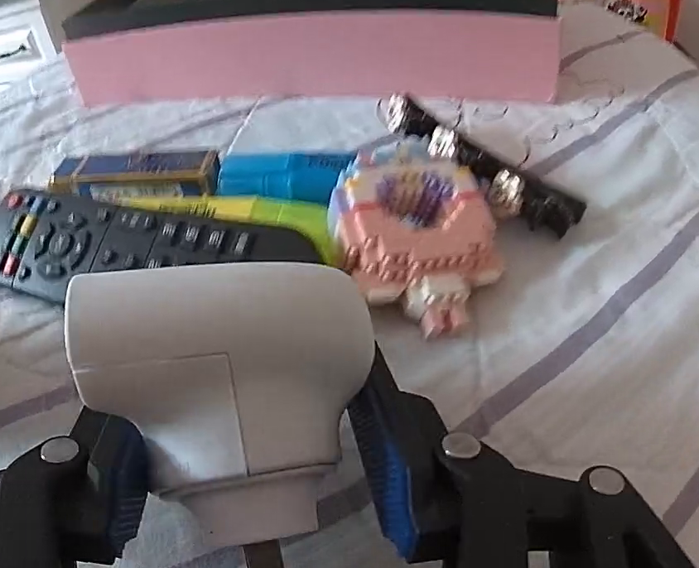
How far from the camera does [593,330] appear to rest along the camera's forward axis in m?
0.146

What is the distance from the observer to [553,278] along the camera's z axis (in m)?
0.161

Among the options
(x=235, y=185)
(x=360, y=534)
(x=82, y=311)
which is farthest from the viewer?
(x=235, y=185)

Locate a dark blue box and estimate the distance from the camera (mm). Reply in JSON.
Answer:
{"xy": [137, 169], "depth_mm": 199}

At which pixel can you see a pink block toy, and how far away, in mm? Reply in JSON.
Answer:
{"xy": [415, 229], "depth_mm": 152}

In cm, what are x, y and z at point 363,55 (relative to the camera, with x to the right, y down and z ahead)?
(1.0, -11.4, 23.9)

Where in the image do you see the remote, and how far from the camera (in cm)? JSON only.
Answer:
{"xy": [132, 238], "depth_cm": 15.6}

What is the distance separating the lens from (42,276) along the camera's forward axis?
16.2 cm

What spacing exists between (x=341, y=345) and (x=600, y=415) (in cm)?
8.4

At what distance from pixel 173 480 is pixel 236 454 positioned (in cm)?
1.2

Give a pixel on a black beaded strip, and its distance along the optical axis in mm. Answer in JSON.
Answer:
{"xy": [489, 173], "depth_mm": 177}

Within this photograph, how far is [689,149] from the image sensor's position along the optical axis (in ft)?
0.676

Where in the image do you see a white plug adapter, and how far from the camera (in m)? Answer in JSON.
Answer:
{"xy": [215, 346], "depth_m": 0.083}

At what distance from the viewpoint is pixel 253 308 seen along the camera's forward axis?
87mm

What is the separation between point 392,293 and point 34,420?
115 millimetres

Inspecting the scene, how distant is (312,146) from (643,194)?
149 millimetres

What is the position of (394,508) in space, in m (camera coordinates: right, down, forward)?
(0.009, 0.037, 0.079)

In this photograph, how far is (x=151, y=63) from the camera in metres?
0.253

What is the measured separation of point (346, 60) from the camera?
24.2 cm

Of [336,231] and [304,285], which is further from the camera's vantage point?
[336,231]

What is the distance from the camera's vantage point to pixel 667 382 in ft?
0.426

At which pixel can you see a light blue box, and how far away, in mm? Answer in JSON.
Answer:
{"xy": [282, 173], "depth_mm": 190}
